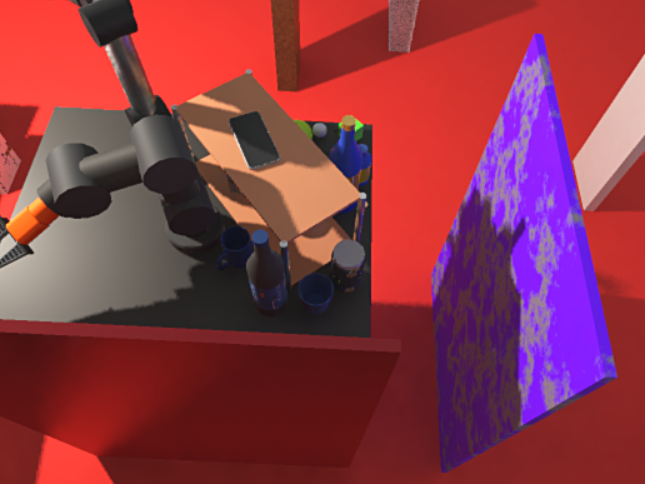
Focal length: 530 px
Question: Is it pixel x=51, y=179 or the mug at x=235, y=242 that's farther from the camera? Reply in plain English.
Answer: I think the mug at x=235, y=242.

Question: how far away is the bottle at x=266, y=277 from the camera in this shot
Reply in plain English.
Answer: 1062 mm, roughly.

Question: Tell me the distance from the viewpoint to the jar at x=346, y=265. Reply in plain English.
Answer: 1153 mm.

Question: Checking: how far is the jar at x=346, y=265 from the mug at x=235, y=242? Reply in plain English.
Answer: I'd say 312 mm.

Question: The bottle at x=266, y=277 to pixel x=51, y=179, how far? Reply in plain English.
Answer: Approximately 474 mm.

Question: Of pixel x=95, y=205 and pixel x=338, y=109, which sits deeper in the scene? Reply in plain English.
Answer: That's pixel x=338, y=109.

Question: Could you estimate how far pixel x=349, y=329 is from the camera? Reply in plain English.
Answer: Roughly 1218 mm from the viewpoint.

